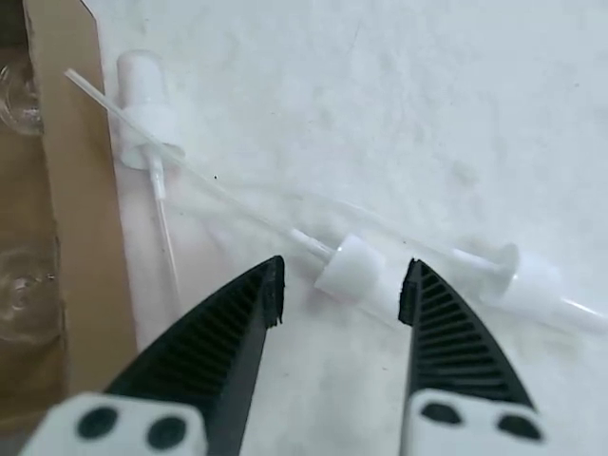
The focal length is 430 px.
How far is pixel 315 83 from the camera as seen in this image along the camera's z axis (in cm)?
18.5

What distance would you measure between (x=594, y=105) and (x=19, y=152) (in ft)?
0.781

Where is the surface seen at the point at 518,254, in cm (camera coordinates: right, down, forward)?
(7.0, 0.9, 14.8)

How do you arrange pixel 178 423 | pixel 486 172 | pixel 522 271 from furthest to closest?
pixel 486 172
pixel 522 271
pixel 178 423

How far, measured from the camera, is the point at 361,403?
15.9cm

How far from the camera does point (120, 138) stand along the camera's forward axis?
0.167 m

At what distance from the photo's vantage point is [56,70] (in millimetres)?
140

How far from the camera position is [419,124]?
179mm

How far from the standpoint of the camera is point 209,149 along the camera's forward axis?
181mm

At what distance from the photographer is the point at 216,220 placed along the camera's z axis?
175mm

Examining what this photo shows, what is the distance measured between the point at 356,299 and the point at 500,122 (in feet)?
0.316

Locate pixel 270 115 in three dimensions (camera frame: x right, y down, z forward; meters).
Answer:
(-0.019, -0.048, 0.183)

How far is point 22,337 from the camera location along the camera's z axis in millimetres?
164

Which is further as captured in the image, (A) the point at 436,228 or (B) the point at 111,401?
(A) the point at 436,228

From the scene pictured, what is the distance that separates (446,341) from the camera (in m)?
0.099

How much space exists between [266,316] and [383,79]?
115 mm

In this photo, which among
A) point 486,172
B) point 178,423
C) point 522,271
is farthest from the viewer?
point 486,172

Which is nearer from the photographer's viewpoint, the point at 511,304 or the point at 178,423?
the point at 178,423

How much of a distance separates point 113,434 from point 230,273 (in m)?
0.101

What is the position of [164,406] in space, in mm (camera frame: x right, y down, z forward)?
(-26, 32, 77)

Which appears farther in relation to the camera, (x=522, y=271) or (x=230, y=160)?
(x=230, y=160)

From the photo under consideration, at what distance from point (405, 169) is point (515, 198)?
0.045 m

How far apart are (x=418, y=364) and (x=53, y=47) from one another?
0.147 m
